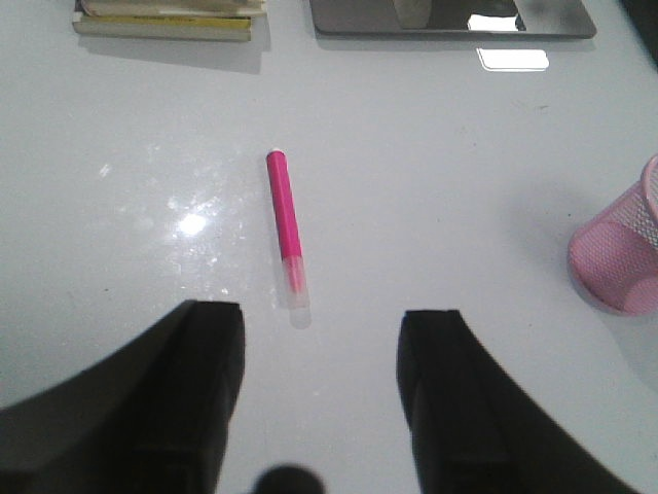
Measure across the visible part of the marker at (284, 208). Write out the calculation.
True size ≈ 12.8 cm
Edge pixels: (275, 149), (299, 308)
Size in the image = √((299 − 275)² + (308 − 149)²) = 161 px
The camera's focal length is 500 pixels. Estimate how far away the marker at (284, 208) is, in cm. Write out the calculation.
Distance = focal length × true size ÷ size in the image = 500 × 12.8 ÷ 161 = 39.8 cm
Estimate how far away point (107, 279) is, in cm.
34.8
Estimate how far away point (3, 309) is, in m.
0.329
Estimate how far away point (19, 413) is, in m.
0.072
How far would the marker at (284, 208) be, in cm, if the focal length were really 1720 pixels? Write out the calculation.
Distance = focal length × true size ÷ size in the image = 1720 × 12.8 ÷ 161 = 136.7 cm
